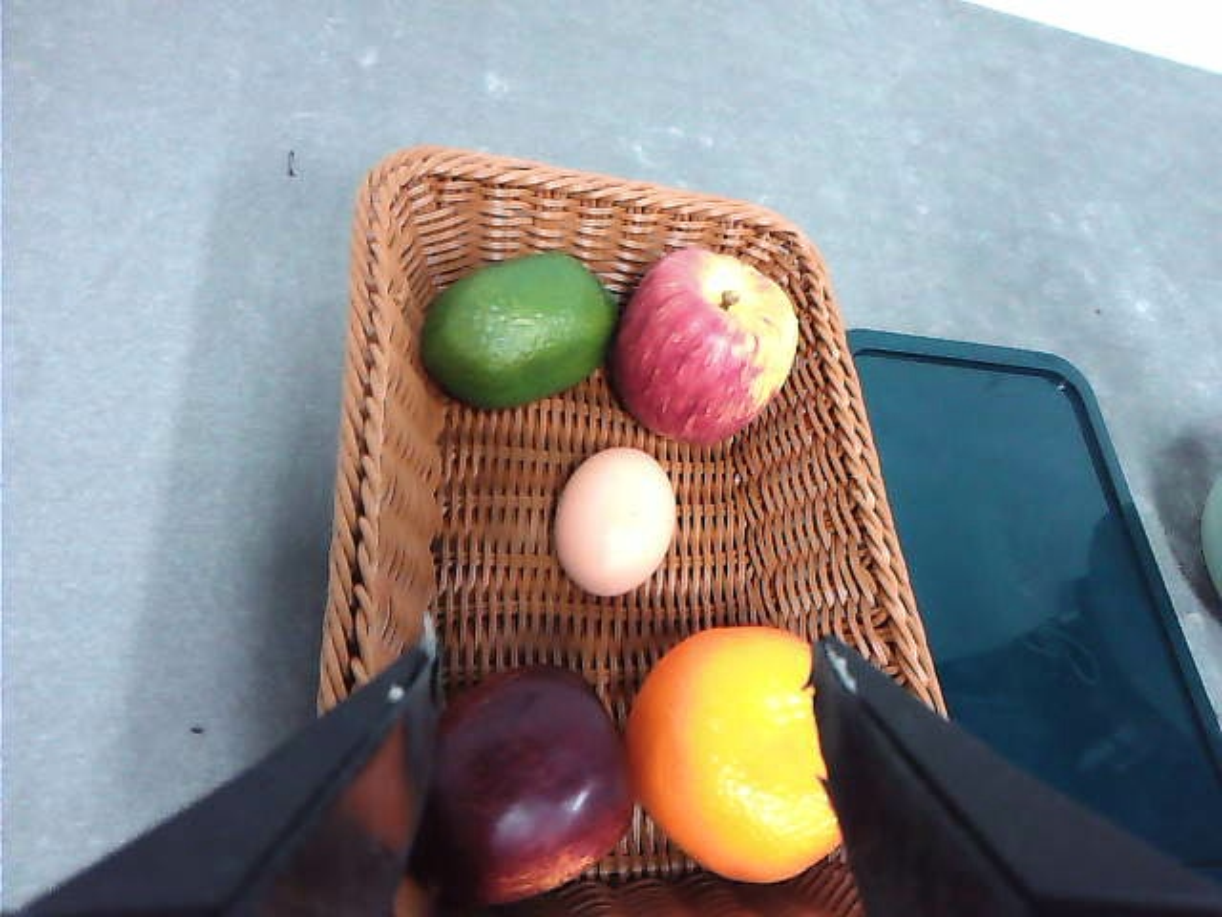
[request] Which of the orange near (722, 736) or the green fruit near (524, 325) could be slid right, as the camera sees it, without getting any closer to the other?
[reply] the orange
[request] If you read the image row by row starting at the top edge, which of the egg near (617, 501) or the orange near (722, 736) comes up first?
[reply] the egg
